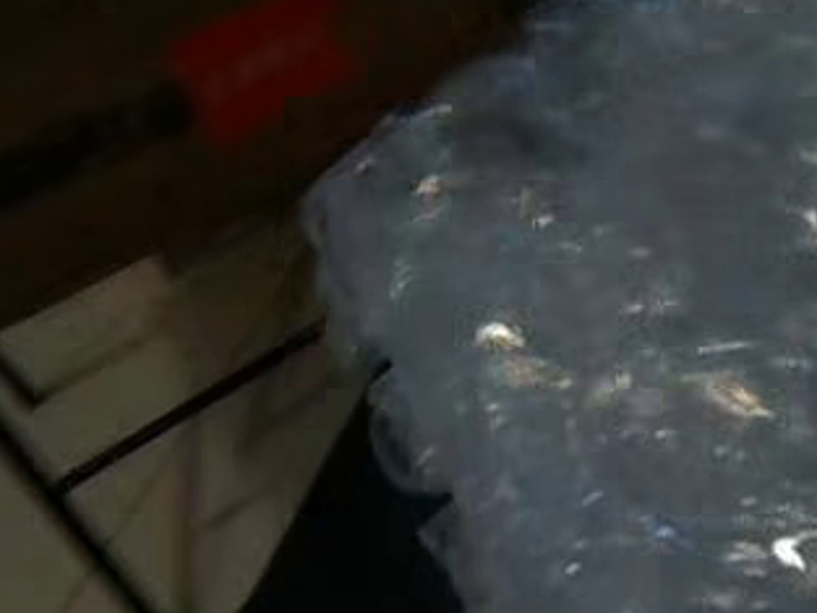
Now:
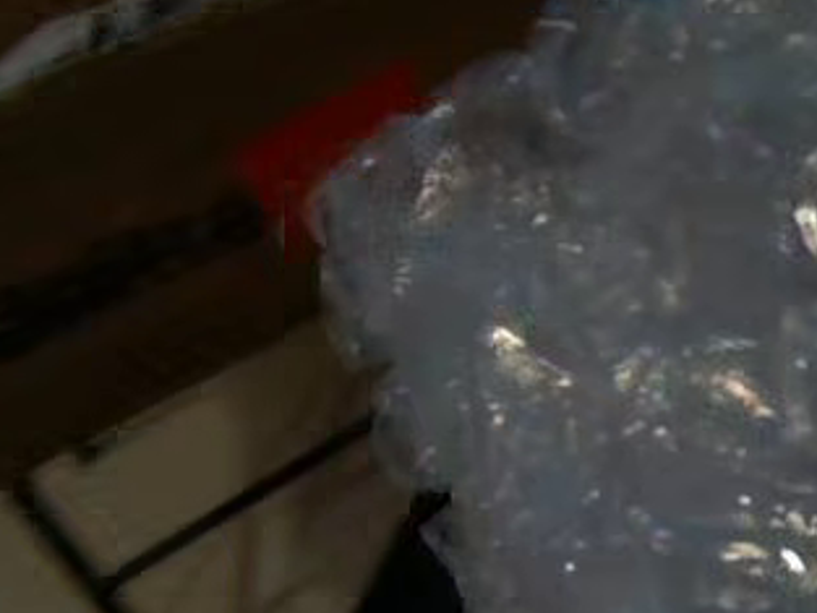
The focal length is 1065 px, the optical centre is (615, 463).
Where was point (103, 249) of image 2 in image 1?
[53, 130]
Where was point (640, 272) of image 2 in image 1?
moved
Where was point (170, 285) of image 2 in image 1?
[115, 169]
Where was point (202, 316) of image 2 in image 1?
[144, 201]
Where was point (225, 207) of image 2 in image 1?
[164, 97]
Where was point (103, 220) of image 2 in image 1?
[52, 102]
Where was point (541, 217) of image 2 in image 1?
moved
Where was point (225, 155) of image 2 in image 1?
[163, 48]
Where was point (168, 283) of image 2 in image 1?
[112, 166]
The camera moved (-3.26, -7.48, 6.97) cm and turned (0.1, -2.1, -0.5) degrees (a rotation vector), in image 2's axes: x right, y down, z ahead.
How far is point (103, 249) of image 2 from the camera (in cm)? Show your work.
Match in image 1: (53, 130)
Lens distortion: small
Without the rotation = (53, 130) rotated by (-0.1, 2.1, 0.5) degrees = (105, 133)
Parallax in y = 133 − 249 = -116 px
Pixels from centre = 133 − 463 = -330 px
Depth = (focal length × move down − pixels from centre × move ahead) / parallax = (1065 × (-7.48) − (-330) × 6.97) / (-116) = (-7966.2 − (-2300.1)) / (-116) = -5666.1 / (-116) = 48.8 cm
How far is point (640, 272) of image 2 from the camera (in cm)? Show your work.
Match in image 1: it moved, so can't triangulate
Depth ≈ 8.5 cm
